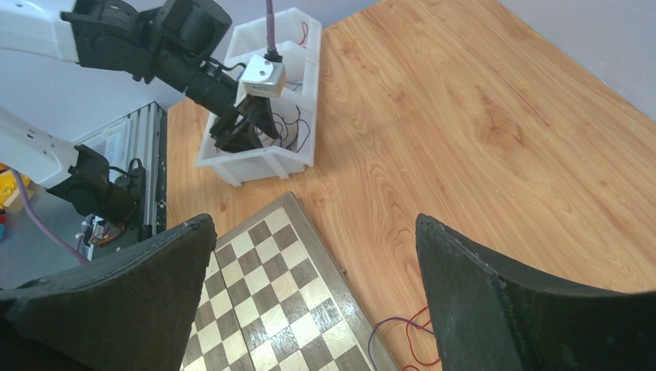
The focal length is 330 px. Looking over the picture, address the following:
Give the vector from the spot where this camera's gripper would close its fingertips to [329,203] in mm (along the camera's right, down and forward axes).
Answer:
(14, 12, 349)

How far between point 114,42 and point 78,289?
1.317ft

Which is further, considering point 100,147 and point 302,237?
point 100,147

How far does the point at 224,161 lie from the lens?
51.0cm

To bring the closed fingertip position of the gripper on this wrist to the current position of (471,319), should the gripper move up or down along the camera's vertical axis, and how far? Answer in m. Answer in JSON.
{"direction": "down", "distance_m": 0.019}

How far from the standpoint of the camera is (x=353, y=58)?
0.652 m

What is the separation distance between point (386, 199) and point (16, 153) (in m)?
0.514

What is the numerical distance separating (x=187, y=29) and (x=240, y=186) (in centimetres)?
26.4

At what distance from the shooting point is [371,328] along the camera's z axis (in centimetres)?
36.9

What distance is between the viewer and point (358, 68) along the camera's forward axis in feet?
2.068

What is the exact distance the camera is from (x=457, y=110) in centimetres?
50.8

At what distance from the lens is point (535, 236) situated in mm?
382

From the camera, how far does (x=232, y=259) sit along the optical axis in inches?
18.69

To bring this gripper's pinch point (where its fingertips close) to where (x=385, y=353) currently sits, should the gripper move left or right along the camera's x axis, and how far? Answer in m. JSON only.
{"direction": "right", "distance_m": 0.071}

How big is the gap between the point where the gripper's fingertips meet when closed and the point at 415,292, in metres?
0.294

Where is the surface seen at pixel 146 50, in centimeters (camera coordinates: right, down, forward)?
(-21.1, -15.8, 39.1)

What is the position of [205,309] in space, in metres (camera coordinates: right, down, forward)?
(-0.162, 0.171, 0.447)

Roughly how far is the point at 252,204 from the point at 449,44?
443 mm

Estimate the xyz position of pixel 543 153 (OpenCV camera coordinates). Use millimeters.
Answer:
(286, -39, 430)

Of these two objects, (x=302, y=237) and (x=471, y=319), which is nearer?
(x=471, y=319)

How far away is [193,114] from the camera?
2.408 feet

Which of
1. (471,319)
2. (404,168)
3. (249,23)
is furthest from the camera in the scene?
(249,23)

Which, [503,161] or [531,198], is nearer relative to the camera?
[531,198]

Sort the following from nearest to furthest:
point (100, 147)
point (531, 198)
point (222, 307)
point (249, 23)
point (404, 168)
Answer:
point (531, 198), point (222, 307), point (404, 168), point (249, 23), point (100, 147)

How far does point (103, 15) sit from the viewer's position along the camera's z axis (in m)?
0.367

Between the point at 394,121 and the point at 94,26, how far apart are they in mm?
411

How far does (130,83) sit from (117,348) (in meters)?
0.834
